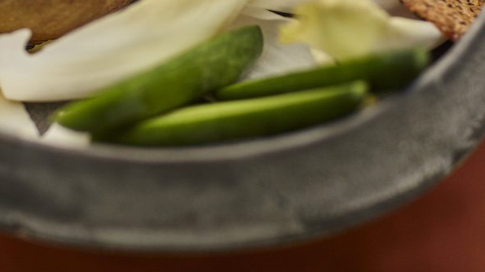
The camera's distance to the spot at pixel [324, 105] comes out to 35.6 cm.
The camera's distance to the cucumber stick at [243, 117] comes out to 36.2 cm.
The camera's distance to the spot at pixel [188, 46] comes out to 39.0 cm.
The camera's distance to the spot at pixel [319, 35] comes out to 38.0 cm.
